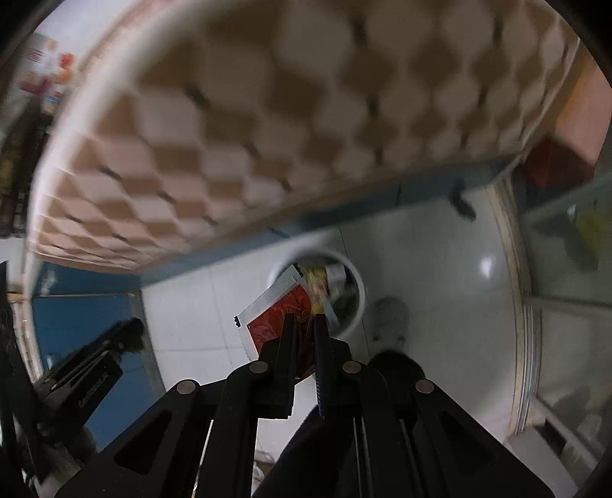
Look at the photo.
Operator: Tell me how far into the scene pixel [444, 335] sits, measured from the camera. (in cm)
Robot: 66.5
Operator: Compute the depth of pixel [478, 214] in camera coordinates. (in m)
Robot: 0.644
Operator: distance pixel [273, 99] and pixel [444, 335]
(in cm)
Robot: 81.0
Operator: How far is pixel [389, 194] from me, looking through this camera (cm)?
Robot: 52.4
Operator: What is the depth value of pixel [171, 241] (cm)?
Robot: 33.6
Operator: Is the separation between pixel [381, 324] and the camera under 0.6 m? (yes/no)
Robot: no
